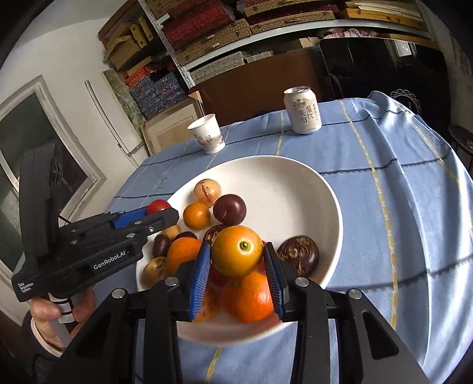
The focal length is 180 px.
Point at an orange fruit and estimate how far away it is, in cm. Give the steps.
Pixel: (237, 250)
Endpoints: (220, 272), (252, 230)
Apparent size = sqrt((252 - 220)^2 + (272 - 230)^2) = 53 px
Actual size: about 3.5 cm
Distance from the camera = focal length * actual size / apparent size = 180 * 3.5 / 53 = 11.9 cm
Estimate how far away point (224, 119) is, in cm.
120.1
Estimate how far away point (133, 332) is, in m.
0.05
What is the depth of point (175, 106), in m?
1.21
